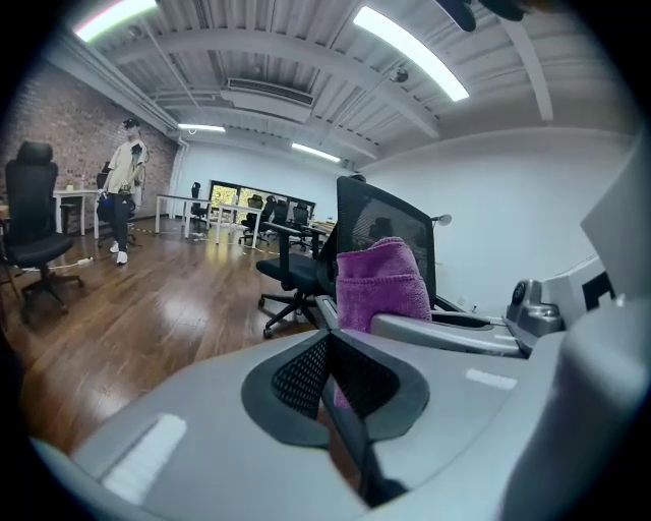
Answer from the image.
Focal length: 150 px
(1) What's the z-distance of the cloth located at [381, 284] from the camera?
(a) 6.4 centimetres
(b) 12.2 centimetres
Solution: (b)
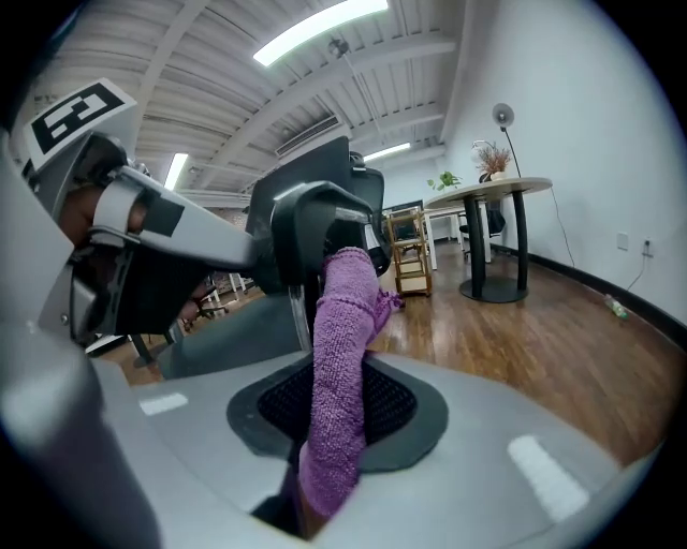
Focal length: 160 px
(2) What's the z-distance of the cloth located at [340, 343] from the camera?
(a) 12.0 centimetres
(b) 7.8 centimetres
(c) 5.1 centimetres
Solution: (b)
